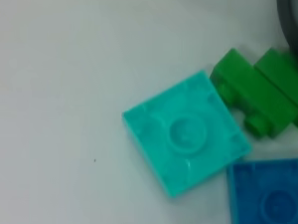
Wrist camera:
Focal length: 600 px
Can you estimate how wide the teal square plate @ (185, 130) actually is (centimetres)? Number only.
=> 3.2
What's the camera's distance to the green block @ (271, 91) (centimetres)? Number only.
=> 20.0
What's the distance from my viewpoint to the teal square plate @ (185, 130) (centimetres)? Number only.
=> 19.6
